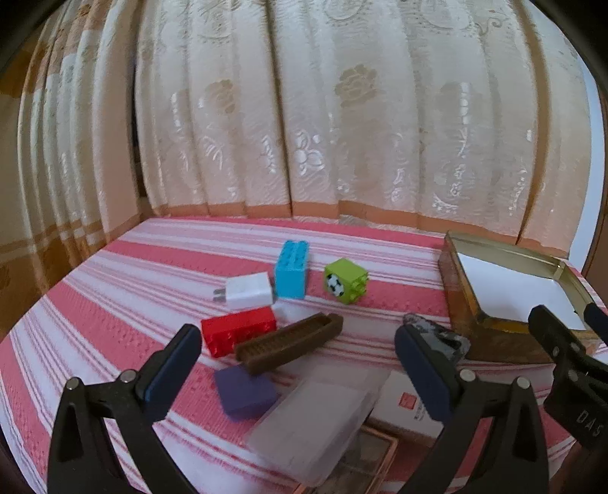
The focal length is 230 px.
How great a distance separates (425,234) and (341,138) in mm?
242

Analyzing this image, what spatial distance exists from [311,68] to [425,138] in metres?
0.23

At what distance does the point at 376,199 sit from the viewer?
40.4 cm

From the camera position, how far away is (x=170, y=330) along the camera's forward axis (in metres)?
0.21

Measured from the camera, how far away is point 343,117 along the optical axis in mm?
357

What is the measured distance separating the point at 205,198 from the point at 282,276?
34.0cm

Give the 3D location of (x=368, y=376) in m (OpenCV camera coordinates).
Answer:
(0.057, 0.094, 0.166)

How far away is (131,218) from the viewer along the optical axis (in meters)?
0.47

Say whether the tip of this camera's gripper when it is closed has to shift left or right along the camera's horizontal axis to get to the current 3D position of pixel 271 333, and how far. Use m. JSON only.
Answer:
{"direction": "left", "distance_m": 0.020}

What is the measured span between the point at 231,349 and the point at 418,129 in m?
0.44

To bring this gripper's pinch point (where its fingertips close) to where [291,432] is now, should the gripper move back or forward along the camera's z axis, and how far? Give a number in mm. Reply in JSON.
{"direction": "back", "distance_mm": 25}

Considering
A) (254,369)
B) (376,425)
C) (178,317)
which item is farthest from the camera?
(178,317)

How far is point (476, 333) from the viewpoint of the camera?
0.15 meters

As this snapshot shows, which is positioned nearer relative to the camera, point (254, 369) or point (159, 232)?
point (254, 369)

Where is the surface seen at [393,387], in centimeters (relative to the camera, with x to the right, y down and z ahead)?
(6.5, 8.7, 13.2)

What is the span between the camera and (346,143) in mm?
380

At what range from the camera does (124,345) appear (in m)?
0.18

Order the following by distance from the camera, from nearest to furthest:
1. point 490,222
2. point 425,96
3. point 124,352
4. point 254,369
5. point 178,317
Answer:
point 254,369
point 124,352
point 178,317
point 425,96
point 490,222

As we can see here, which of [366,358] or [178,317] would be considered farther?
[178,317]

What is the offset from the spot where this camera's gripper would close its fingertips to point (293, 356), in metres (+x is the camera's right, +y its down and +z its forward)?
(-0.003, 0.038, 0.034)

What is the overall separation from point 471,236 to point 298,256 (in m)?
0.29

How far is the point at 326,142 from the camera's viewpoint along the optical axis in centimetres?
35.9

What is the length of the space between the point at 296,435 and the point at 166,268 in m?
0.30

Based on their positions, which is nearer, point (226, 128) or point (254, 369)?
point (254, 369)

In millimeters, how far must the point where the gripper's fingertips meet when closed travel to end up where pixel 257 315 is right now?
69

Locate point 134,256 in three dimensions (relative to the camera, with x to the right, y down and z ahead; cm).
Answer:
(-29.5, -0.7, 34.6)

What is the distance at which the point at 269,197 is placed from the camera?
0.44 meters
